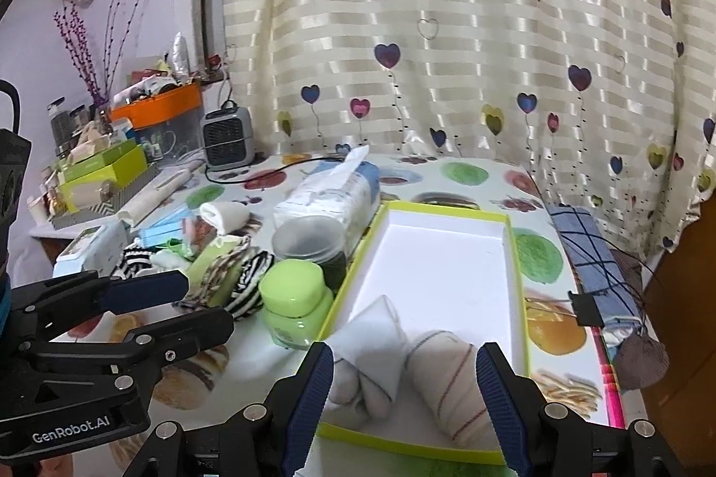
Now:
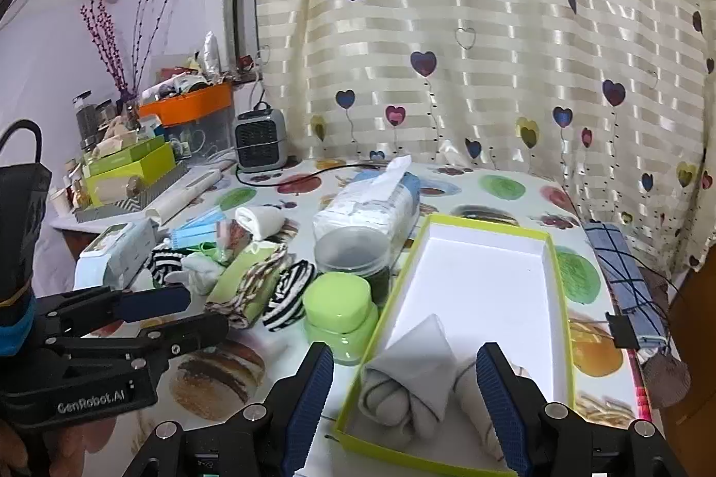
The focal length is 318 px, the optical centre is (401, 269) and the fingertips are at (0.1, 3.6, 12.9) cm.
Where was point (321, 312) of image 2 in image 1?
[276, 298]
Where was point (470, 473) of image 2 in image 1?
[431, 452]
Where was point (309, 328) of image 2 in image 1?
[267, 315]
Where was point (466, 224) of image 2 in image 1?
[424, 210]
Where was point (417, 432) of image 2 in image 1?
[369, 411]
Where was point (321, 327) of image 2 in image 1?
[277, 313]
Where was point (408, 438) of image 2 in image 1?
[362, 417]
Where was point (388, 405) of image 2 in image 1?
[338, 384]
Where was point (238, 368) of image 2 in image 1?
[205, 358]
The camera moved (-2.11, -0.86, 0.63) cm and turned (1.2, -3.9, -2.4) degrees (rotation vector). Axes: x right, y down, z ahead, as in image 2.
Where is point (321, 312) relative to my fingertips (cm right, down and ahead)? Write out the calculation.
Same point in image 1: (276, 298)
Lens distortion: too large to triangulate
Depth ~ 21.7 cm
Right of the camera ~ -5.6 cm
Down from the camera ~ 3.0 cm
From the fingertips = (right, down, depth) - fingertips = (-5.6, 3.0, 21.7) - (0.1, 3.6, 12.9) = (-5.7, -0.6, 8.8) cm
Between the fingers? no
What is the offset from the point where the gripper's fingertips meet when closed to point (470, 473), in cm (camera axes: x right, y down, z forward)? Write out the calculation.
Same point in image 1: (431, 452)
Lens distortion: too large to triangulate
Depth ~ 15.9 cm
Right of the camera ~ 4.1 cm
Down from the camera ~ 12.2 cm
From the fingertips = (right, down, depth) - fingertips = (4.1, 12.2, 15.9) - (0.1, 3.6, 12.9) = (4.0, 8.6, 3.0) cm
Between the fingers? no
